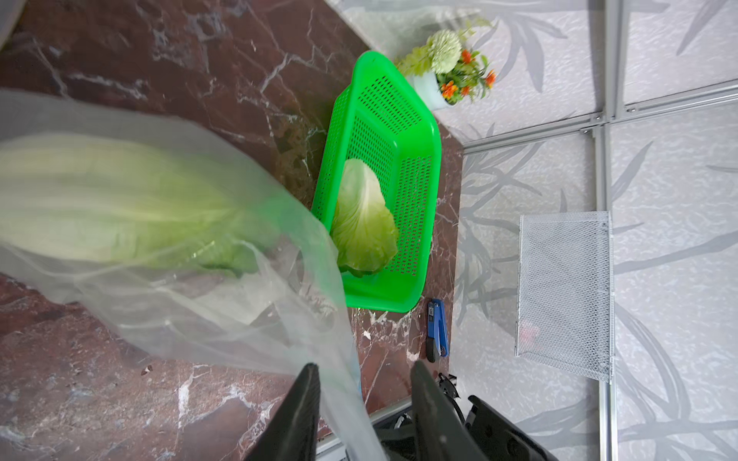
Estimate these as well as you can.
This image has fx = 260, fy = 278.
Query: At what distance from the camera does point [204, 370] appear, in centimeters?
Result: about 32 cm
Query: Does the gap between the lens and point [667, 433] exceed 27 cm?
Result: yes
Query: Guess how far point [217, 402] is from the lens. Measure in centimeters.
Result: about 33 cm
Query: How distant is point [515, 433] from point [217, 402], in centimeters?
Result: about 34 cm
